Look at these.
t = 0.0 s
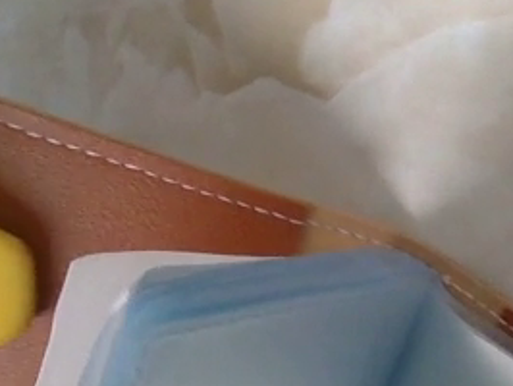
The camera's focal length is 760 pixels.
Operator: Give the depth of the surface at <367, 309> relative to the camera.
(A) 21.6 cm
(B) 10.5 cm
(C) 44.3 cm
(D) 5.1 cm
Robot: B
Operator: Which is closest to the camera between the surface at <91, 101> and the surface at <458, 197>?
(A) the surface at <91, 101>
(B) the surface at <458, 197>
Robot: B
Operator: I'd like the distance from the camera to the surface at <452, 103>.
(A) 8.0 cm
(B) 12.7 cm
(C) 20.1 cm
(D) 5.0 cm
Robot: B
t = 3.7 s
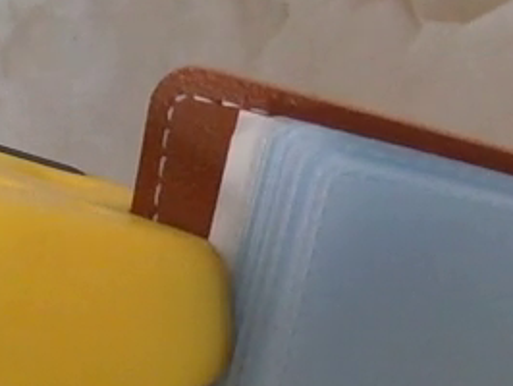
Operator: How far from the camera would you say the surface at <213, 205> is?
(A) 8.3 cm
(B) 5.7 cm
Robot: A
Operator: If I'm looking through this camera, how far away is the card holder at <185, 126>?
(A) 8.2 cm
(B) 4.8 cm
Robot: A
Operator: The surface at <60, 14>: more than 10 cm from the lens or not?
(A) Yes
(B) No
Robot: A
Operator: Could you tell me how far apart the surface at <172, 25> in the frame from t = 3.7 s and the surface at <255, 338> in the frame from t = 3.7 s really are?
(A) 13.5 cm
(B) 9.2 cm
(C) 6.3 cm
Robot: B
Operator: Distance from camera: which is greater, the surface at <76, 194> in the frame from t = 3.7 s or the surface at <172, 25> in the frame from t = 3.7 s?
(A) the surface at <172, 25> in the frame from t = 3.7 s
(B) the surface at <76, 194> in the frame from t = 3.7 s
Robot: A
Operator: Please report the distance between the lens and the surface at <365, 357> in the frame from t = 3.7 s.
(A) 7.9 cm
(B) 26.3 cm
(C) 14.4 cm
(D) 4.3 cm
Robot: A
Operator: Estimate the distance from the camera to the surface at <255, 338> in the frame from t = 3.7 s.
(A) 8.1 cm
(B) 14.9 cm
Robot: A
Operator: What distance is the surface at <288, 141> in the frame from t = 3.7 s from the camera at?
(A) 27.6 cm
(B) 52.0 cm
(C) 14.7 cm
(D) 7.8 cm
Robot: D
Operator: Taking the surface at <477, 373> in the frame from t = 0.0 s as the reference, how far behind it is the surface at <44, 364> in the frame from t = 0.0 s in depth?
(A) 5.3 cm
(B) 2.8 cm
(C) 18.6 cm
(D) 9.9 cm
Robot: B
